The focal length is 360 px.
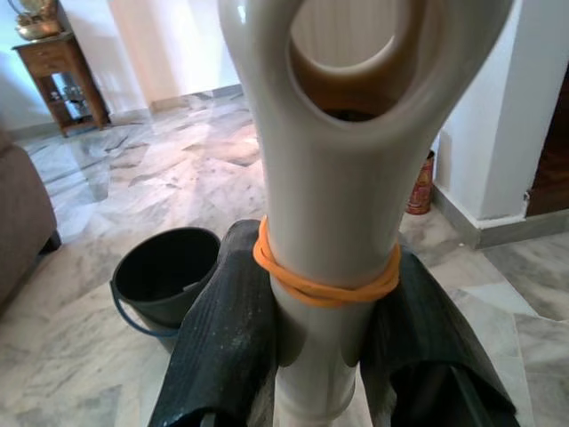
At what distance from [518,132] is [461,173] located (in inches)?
9.12

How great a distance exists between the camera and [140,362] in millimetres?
1010

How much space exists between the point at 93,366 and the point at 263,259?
1187 mm

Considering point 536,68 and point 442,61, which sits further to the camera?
point 536,68

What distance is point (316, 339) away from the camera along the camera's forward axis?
0.068 metres

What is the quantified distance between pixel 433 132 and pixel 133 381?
1097 mm

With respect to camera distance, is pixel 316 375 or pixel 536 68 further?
pixel 536 68

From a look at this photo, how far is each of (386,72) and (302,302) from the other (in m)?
0.048

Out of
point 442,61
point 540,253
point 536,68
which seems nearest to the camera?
point 442,61

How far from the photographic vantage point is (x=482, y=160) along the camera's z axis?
1.024 metres

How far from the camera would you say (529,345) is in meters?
0.880

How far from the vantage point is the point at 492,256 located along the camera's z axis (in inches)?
43.85

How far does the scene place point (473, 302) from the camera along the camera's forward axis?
0.992 meters

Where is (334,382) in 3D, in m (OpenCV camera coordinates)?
(0.012, 0.041, 0.087)

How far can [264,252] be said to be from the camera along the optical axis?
64 mm

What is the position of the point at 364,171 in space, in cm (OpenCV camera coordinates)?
(1.5, -0.8, 7.2)

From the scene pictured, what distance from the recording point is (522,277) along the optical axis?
103.2cm

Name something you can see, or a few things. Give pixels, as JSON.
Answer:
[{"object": "orange rubber band", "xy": [329, 291]}, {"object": "brush handle", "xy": [329, 222]}]
